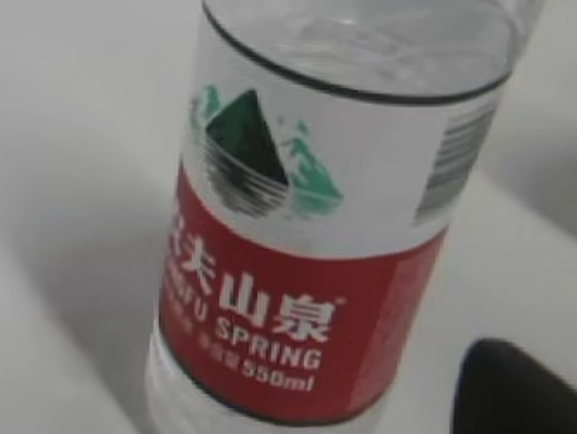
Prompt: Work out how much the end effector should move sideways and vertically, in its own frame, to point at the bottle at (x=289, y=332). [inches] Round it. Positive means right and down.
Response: [1, 1]

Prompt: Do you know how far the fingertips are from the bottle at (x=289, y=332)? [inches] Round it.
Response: 2

